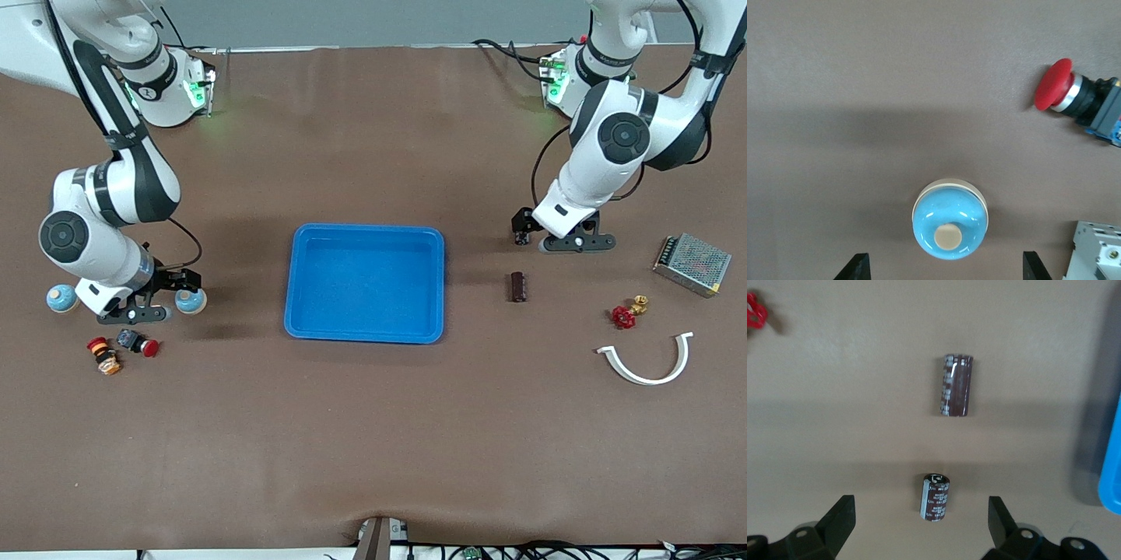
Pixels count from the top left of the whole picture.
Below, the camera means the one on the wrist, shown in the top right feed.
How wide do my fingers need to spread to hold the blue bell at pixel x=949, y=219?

59 mm.

